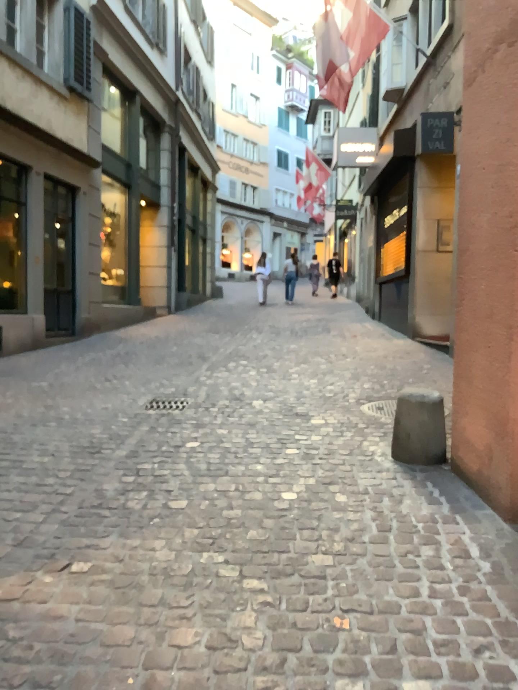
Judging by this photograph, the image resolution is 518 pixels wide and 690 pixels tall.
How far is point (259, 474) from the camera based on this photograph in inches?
130

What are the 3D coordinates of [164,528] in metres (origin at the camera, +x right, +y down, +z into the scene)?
(-0.43, 0.87, 2.64)

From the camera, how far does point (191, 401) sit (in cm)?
497

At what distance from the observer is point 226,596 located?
2107mm

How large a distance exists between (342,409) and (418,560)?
242 cm

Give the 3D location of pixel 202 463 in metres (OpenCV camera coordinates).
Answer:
(-0.33, 0.76, 3.48)

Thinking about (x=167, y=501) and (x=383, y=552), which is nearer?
(x=383, y=552)

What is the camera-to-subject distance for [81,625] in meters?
1.95

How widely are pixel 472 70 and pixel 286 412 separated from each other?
8.90 feet

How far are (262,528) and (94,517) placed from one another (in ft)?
2.63

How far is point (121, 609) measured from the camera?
6.66 feet

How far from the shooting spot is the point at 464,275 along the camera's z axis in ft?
10.1

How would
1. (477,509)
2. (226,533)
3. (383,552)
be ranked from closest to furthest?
1. (383,552)
2. (226,533)
3. (477,509)

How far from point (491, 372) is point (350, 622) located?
1508 mm

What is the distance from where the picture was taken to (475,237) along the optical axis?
9.86 ft

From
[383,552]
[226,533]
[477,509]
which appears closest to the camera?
[383,552]

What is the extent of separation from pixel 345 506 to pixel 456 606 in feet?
2.82

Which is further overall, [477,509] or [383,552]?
[477,509]

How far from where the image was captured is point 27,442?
3799 millimetres

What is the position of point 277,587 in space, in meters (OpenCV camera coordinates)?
(0.07, 0.93, 2.16)

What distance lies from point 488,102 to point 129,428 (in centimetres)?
304

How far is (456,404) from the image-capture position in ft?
10.5
